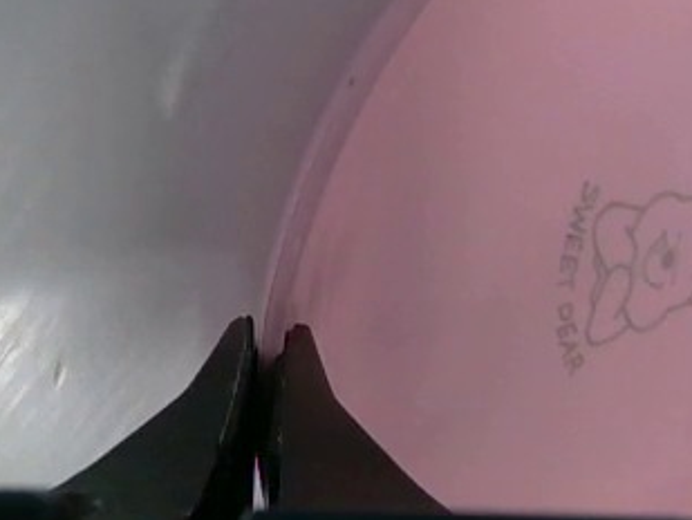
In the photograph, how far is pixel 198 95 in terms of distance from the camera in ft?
0.478

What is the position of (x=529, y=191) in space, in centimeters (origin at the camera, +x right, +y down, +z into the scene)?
(3.5, -1.3, 17.0)

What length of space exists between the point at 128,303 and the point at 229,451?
7.4 centimetres

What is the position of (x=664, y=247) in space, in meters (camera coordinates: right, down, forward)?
(0.067, -0.003, 0.189)

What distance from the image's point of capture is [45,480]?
16.9 centimetres

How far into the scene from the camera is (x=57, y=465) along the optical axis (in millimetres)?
169

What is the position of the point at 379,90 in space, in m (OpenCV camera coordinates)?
(0.006, -0.029, 0.150)

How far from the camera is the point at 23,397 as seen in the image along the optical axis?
16.0 cm

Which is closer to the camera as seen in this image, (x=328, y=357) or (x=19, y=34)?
(x=19, y=34)

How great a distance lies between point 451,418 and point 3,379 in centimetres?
9.0

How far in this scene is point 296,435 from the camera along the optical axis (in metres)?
0.094

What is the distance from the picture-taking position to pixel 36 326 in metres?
0.155

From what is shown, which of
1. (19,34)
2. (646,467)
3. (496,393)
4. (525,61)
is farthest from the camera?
(646,467)

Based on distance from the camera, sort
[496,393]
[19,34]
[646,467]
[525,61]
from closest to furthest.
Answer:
[19,34] → [525,61] → [496,393] → [646,467]

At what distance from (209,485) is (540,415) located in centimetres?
12.9

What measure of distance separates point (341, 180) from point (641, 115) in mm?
62

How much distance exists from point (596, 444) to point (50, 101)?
0.144 m

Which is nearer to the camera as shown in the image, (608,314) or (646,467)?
(608,314)

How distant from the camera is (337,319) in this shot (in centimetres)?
16.5

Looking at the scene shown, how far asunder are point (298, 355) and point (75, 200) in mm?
51

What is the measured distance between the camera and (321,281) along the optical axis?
0.528 ft

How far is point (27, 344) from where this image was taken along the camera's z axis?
0.510 feet
